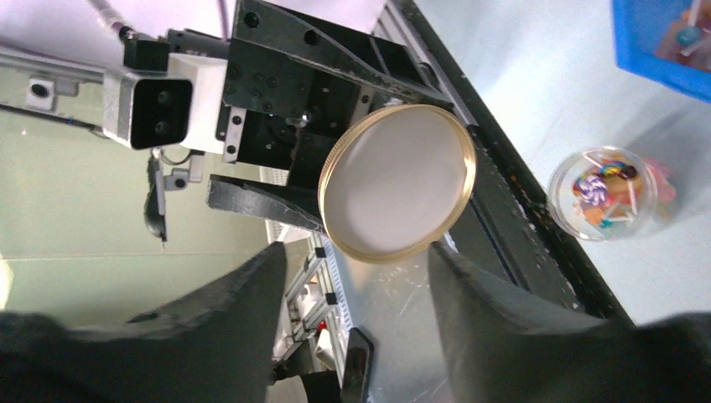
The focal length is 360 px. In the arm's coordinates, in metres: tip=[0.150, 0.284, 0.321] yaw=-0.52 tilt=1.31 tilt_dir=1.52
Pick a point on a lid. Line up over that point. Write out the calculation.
Lid: at (396, 184)
Where the gripper would land: (678, 248)
Gap right in the picture ≈ -0.017 m
Gap up in the picture ≈ 0.032 m
Picture right, in the arm's axes = (cos(yaw), sin(yaw)) = (cos(-0.52), sin(-0.52)) = (0.868, -0.497)
Picture up, in the arm's axes = (-sin(yaw), cos(yaw)) = (0.497, 0.868)
Move = gap right * picture right + gap up * picture up = -0.017 * (0.868, -0.497) + 0.032 * (0.497, 0.868) = (0.001, 0.036) m
Goal = tip + move = (0.150, 0.284) + (0.001, 0.036) = (0.151, 0.320) m
Length of the move = sqrt(0.001^2 + 0.036^2) = 0.036 m
Lined up already (within 0.02 m)? 0.036 >= 0.02, so no
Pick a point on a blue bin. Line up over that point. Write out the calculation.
Blue bin: at (645, 17)
Where the gripper would land: (678, 248)
Gap right in the picture ≈ 0.027 m (as if seen from straight overhead; perspective puts the point's pixel left of the landing spot)
Gap up in the picture ≈ 0.172 m
Picture right, in the arm's axes = (cos(yaw), sin(yaw)) = (cos(-0.52), sin(-0.52)) = (0.868, -0.497)
Picture up, in the arm's axes = (-sin(yaw), cos(yaw)) = (0.497, 0.868)
Move = gap right * picture right + gap up * picture up = 0.027 * (0.868, -0.497) + 0.172 * (0.497, 0.868) = (0.109, 0.136) m
Goal = tip + move = (0.150, 0.284) + (0.109, 0.136) = (0.259, 0.420) m
Length of the move = sqrt(0.109^2 + 0.136^2) = 0.174 m
Lined up already (within 0.02 m)? 0.174 >= 0.02, so no
